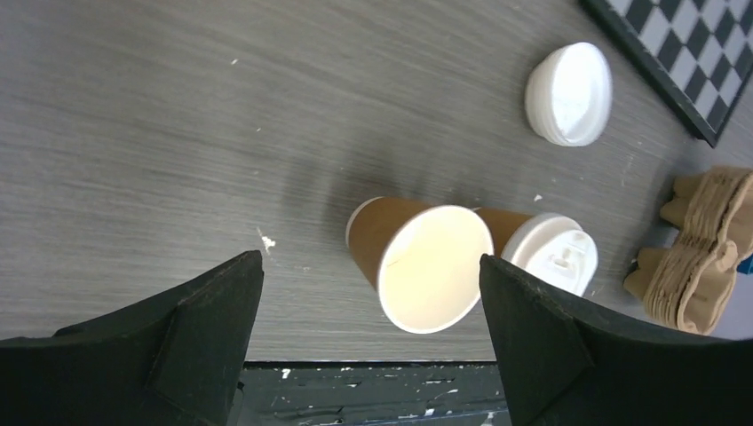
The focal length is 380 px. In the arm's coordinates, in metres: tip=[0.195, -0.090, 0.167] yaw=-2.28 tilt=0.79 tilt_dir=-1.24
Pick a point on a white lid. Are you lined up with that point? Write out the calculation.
White lid: at (550, 248)
Where the gripper would land if it went straight down: (277, 199)
Gap right in the picture ≈ 0.168 m
Gap up in the picture ≈ -0.033 m
Picture right, in the arm's axes = (cos(yaw), sin(yaw)) = (cos(-2.28), sin(-2.28)) = (-0.651, -0.759)
Picture up, in the arm's axes = (-sin(yaw), cos(yaw)) = (0.759, -0.651)
Move = gap right * picture right + gap up * picture up = 0.168 * (-0.651, -0.759) + (-0.033) * (0.759, -0.651) = (-0.134, -0.106) m
Goal = tip + move = (0.195, -0.090) + (-0.134, -0.106) = (0.061, -0.196) m
Length of the move = sqrt((-0.134)^2 + (-0.106)^2) = 0.171 m
Lined up (within 0.02 m)? 0.171 >= 0.02, so no
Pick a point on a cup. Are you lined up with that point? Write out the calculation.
Cup: at (419, 243)
Where the gripper would land if it went straight down: (277, 199)
Gap right in the picture ≈ 0.077 m
Gap up in the picture ≈ -0.025 m
Picture right, in the arm's axes = (cos(yaw), sin(yaw)) = (cos(-2.28), sin(-2.28)) = (-0.651, -0.759)
Picture up, in the arm's axes = (-sin(yaw), cos(yaw)) = (0.759, -0.651)
Move = gap right * picture right + gap up * picture up = 0.077 * (-0.651, -0.759) + (-0.025) * (0.759, -0.651) = (-0.069, -0.042) m
Goal = tip + move = (0.195, -0.090) + (-0.069, -0.042) = (0.126, -0.132) m
Length of the move = sqrt((-0.069)^2 + (-0.042)^2) = 0.081 m
Lined up (within 0.02 m)? 0.081 >= 0.02, so no
